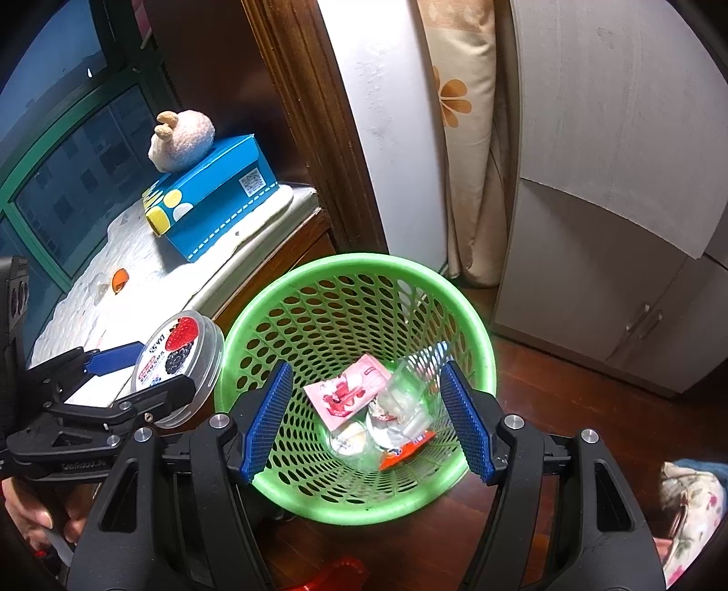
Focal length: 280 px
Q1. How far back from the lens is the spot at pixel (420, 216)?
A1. The distance from the camera to the spot at pixel (420, 216) is 0.625 m.

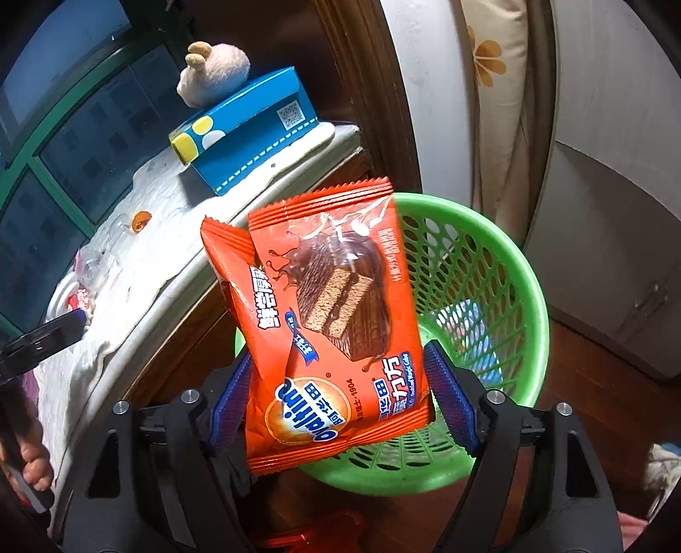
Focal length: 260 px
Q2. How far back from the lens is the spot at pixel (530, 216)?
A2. The distance from the camera to the spot at pixel (530, 216) is 0.658 m.

